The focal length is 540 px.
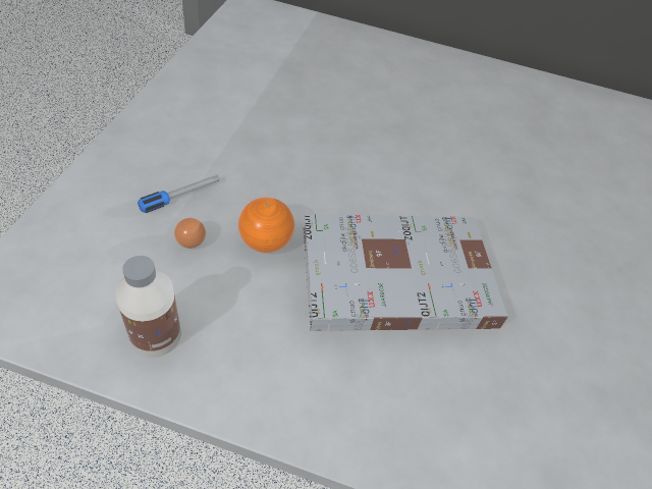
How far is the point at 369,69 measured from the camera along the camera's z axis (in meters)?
1.035

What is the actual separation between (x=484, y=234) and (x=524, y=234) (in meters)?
0.062

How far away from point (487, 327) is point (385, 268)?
148 mm

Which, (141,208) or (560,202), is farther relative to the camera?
(560,202)

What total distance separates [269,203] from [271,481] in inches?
28.68

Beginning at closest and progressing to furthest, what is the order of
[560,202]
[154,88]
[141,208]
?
[141,208] → [560,202] → [154,88]

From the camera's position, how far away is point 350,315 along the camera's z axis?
64.6 cm

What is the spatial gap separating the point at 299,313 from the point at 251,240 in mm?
110

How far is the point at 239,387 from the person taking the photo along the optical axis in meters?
0.603

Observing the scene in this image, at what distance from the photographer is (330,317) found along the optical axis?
64.1 cm

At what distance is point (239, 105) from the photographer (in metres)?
0.922

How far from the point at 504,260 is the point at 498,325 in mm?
119

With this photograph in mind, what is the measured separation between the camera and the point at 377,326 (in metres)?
0.663

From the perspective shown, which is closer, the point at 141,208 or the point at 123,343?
the point at 123,343

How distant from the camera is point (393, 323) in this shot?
66.1 centimetres

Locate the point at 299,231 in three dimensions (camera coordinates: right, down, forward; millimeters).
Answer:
(-38, -18, 757)

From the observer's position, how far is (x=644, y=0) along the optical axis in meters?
0.957

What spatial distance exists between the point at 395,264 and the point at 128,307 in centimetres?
33.2

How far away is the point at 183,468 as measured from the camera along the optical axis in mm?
1155

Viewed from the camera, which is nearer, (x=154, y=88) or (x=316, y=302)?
(x=316, y=302)

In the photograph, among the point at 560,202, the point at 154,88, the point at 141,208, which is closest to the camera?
the point at 141,208

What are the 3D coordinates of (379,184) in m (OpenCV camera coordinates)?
(0.083, -0.092, 0.836)

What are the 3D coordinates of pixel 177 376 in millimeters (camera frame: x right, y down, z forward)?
(-165, 147, 603)
